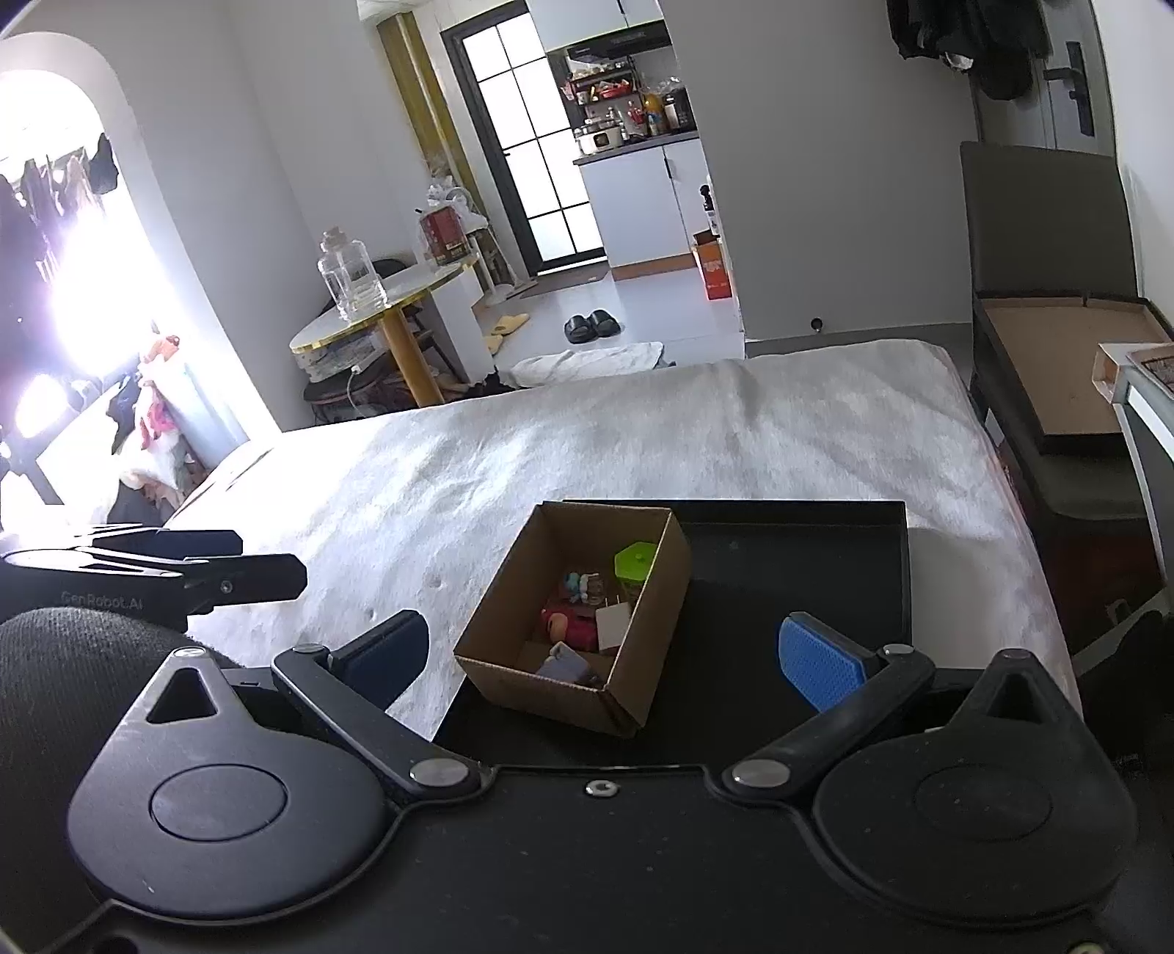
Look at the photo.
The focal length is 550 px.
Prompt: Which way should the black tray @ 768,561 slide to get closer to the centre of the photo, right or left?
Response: left

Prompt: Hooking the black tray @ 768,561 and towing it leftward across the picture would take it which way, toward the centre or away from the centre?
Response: toward the centre

